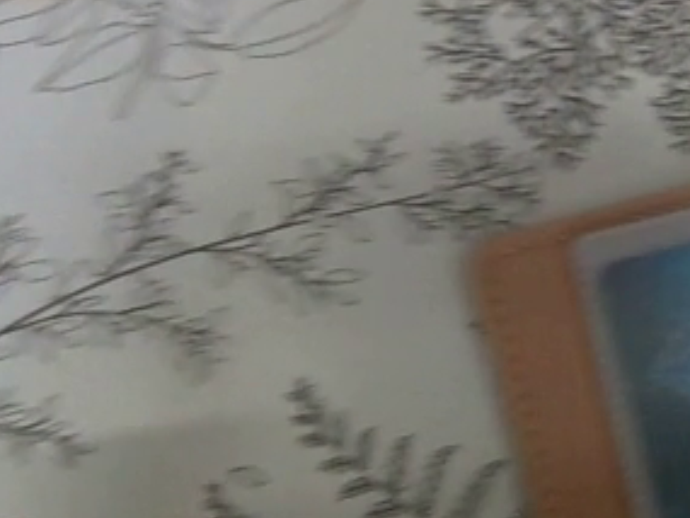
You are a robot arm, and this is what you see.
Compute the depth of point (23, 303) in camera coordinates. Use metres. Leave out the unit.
0.152
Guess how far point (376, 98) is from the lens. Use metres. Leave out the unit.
0.150
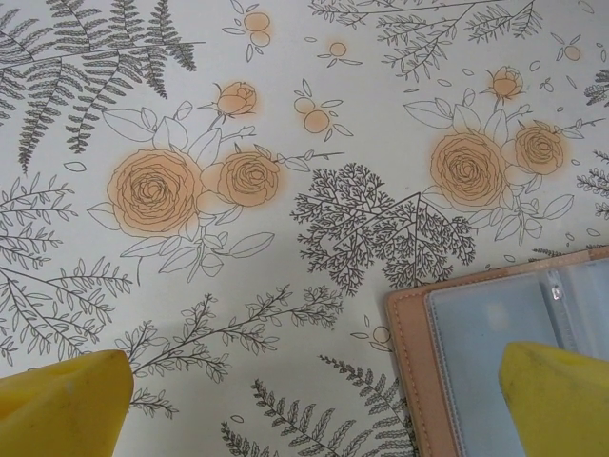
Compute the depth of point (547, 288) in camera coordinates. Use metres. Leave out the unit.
0.172
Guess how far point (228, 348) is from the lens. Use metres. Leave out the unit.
0.152
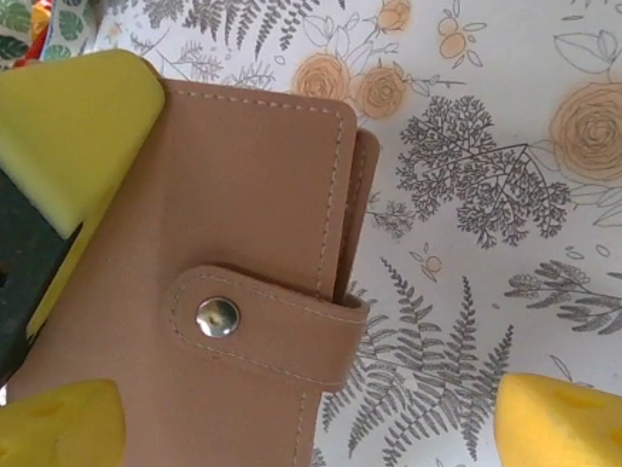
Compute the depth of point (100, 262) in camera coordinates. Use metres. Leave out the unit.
0.128
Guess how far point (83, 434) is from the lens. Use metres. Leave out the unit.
0.081
